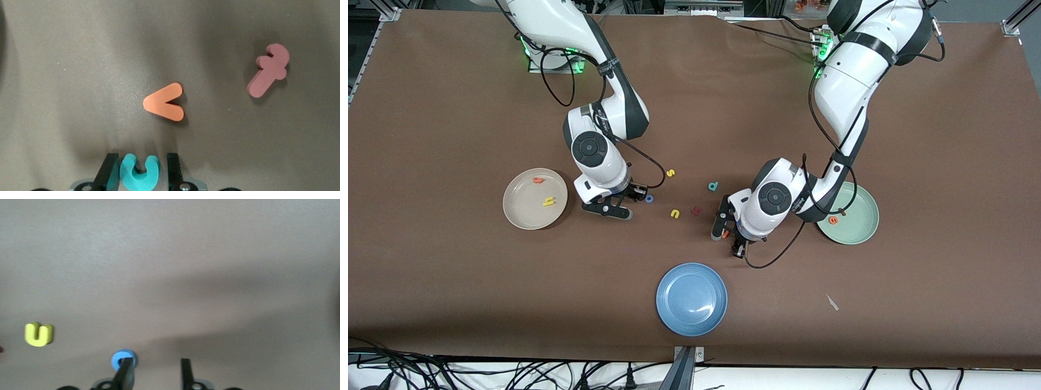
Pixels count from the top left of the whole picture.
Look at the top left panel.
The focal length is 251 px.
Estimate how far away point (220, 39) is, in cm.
15.4
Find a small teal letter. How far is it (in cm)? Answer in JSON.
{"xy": [140, 172], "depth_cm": 15.8}
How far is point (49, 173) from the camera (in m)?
0.164
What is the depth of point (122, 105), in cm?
16.0
